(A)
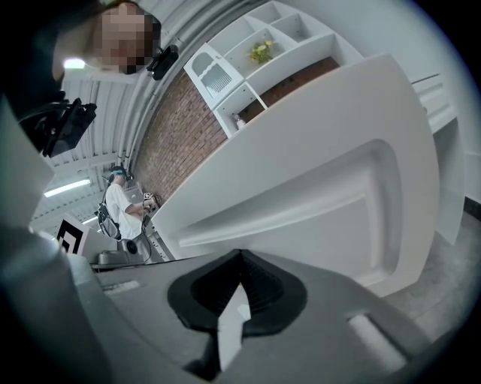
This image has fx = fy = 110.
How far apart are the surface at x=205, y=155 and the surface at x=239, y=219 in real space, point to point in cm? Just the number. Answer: 124.0
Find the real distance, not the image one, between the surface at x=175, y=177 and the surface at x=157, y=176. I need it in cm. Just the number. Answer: 56.8
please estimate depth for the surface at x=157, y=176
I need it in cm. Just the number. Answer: 176.4
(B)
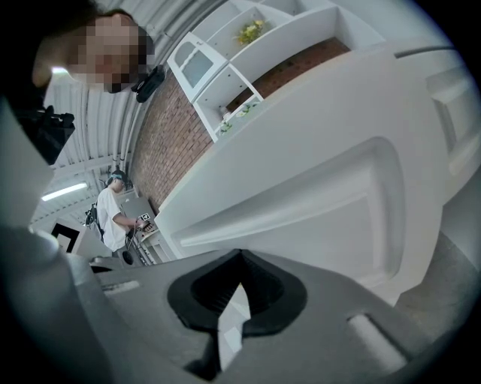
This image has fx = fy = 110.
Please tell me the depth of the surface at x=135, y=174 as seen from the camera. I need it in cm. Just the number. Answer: 202.0
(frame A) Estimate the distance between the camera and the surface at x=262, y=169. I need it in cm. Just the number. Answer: 7.0
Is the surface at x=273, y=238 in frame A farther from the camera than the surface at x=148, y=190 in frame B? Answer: No.
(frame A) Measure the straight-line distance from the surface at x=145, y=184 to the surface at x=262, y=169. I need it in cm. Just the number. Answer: 298.2
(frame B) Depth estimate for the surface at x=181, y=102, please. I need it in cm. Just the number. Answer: 92.1
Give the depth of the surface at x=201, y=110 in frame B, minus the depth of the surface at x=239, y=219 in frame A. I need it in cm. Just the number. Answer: 40.5
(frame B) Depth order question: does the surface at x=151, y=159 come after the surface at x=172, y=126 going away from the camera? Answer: Yes.
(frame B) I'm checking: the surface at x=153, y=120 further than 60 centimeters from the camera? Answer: Yes.
